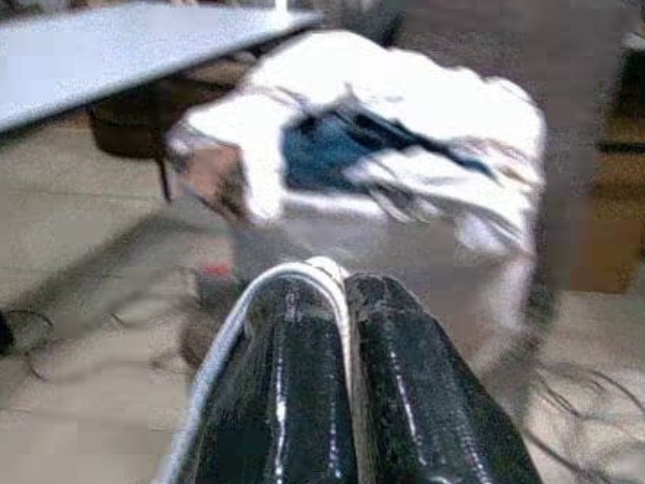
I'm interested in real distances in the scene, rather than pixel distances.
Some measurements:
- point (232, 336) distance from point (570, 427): 116.6 centimeters
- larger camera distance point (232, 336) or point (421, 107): point (421, 107)
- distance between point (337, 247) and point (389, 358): 52.3 centimeters
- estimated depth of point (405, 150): 56.6 centimeters
